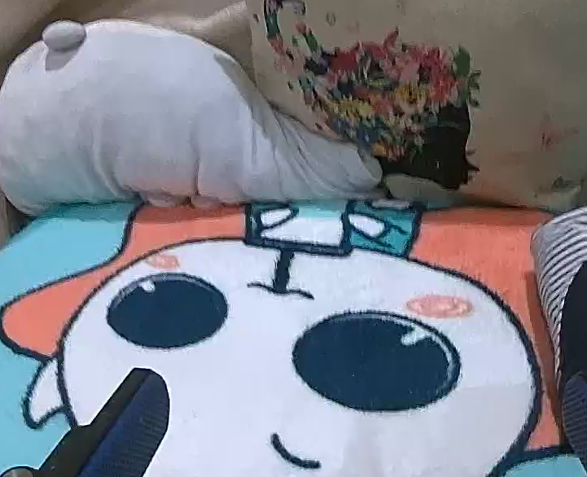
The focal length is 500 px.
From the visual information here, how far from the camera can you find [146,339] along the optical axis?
34.9cm

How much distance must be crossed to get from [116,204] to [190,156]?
14.5 cm

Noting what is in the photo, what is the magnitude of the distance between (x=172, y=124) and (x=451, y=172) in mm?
255

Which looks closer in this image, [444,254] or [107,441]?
[107,441]

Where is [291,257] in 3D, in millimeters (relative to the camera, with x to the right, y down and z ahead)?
(-2, 16, 421)

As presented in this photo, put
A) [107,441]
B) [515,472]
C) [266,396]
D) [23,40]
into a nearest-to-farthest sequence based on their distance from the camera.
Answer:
[107,441], [515,472], [266,396], [23,40]

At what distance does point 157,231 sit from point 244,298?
0.505 ft

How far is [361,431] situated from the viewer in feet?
0.86

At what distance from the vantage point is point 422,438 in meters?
0.25

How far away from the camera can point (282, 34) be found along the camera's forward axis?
0.40 meters

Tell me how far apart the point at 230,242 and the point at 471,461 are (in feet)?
0.95

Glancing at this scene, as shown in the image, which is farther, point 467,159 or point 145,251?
point 145,251

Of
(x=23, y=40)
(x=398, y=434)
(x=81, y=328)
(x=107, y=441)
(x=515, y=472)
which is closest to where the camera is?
(x=107, y=441)

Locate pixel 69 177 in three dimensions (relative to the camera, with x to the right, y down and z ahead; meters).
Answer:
(-0.243, -0.063, 0.499)

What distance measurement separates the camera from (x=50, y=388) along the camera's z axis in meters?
0.31

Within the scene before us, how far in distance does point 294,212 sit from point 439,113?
0.563 ft

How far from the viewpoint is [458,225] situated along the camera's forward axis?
1.394 feet

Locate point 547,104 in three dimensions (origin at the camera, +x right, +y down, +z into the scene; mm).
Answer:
(198, -107, 348)

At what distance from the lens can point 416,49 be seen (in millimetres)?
345

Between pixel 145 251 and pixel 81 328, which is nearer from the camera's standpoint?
pixel 81 328

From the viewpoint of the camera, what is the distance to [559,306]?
0.26 metres

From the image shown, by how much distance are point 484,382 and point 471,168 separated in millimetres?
200

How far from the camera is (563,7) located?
0.29 m
